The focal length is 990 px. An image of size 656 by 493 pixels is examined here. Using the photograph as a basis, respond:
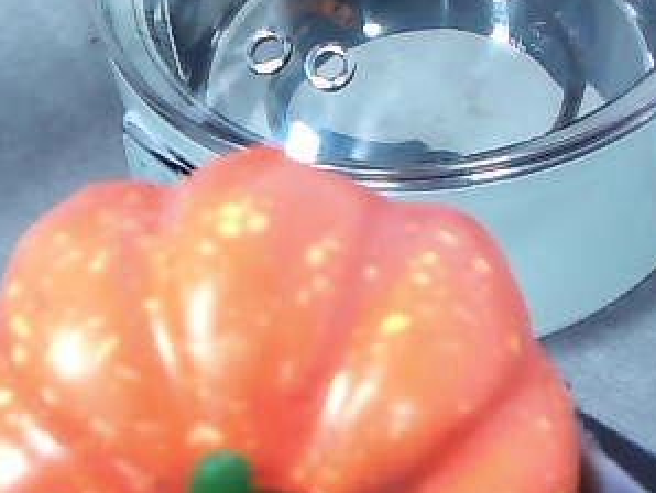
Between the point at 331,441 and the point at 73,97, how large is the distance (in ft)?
1.495

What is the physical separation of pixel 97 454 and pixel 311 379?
0.023m

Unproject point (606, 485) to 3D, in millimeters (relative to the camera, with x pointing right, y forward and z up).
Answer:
(32, 118, -27)

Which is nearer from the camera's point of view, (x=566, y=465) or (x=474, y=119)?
(x=566, y=465)

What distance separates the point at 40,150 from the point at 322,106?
152 millimetres

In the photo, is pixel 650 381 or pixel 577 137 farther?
pixel 650 381

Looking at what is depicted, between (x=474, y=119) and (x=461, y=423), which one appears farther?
(x=474, y=119)

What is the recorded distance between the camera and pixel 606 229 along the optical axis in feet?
1.139

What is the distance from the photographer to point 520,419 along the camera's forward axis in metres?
0.109

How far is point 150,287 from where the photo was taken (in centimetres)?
10.1

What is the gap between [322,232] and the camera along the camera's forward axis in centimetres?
10.5

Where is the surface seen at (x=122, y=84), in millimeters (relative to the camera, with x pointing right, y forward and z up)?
(-73, 348, 58)

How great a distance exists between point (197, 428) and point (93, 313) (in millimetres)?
16

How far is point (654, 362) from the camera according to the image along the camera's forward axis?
41.3 centimetres

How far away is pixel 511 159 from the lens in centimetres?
30.7

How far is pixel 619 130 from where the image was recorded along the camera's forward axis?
310mm

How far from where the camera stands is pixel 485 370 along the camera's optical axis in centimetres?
10.5

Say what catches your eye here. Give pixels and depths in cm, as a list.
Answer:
- pumpkin (252, 439): 9.7 cm
